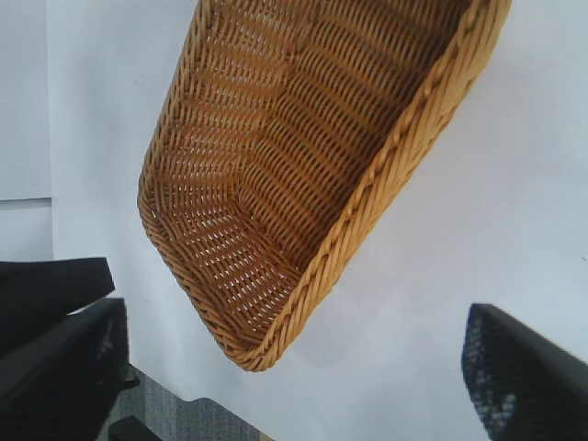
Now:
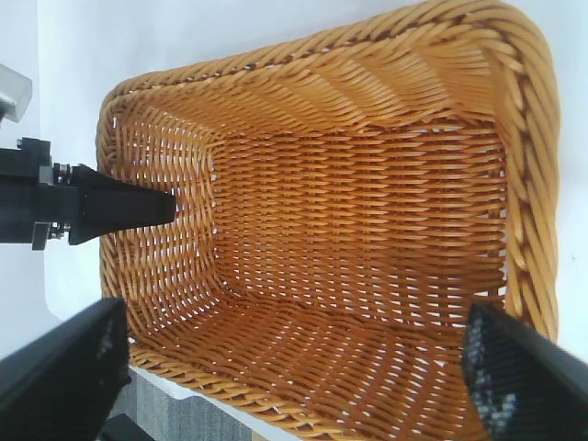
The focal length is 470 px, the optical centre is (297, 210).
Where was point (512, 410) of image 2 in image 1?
on the gripper
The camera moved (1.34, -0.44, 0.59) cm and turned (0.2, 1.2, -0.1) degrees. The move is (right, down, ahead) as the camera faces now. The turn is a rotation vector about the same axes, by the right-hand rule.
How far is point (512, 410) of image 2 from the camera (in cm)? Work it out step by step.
Same point in image 1: it moves with the camera, so can't triangulate
Estimated depth ~ 10.0 cm
